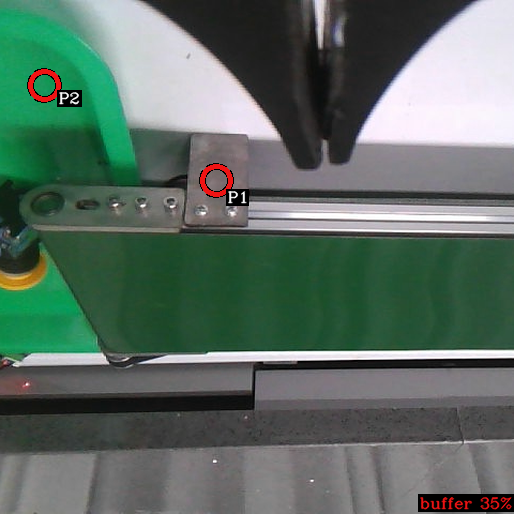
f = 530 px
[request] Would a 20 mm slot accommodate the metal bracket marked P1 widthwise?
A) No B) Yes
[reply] A) No
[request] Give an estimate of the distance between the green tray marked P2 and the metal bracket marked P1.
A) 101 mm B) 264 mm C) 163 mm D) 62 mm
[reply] A) 101 mm
